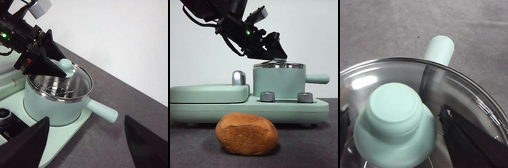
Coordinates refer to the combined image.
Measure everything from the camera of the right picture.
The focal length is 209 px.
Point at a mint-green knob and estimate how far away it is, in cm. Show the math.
Position in the image: (395, 131)
Endpoints: (364, 109), (431, 150)
Size in pixels = √((431 - 364)² + (150 - 109)²) = 79 px
True size ≈ 4.3 cm
Depth = focal length · true size / size in pixels = 209 · 4.3 / 79 = 11.4 cm
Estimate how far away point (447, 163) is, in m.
0.144
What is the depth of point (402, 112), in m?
0.108
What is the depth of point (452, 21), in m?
0.497
